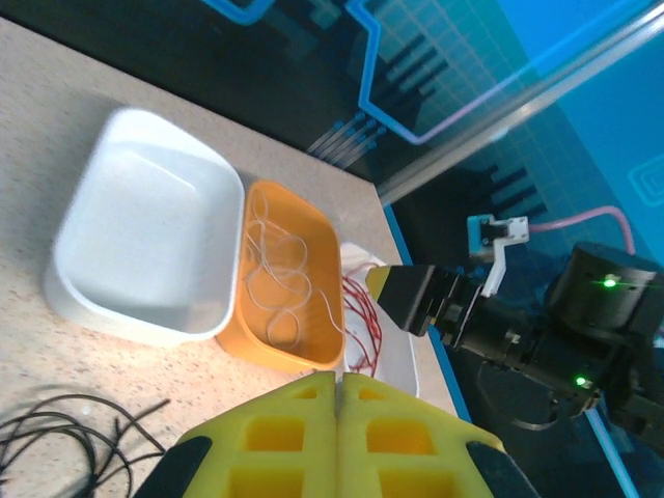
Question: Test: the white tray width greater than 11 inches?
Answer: no

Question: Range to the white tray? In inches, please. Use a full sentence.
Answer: In this image, the depth of the white tray is roughly 17.1 inches.

